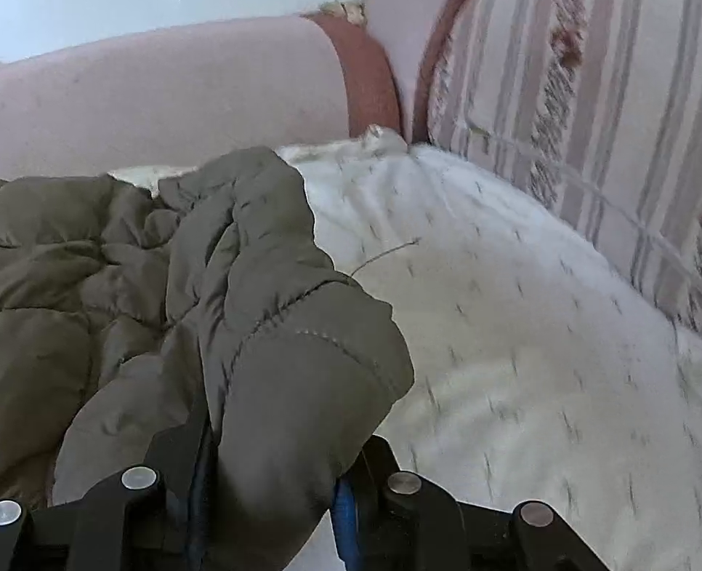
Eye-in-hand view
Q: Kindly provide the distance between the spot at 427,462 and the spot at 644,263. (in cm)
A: 31.1
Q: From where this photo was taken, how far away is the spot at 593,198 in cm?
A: 44.5
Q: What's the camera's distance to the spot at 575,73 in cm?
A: 43.1
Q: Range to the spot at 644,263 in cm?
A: 38.5
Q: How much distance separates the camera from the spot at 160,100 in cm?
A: 56.5
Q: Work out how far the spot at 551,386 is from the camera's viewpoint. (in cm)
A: 30.7
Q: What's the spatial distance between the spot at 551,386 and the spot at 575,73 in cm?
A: 35.3
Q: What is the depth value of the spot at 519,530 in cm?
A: 6.4
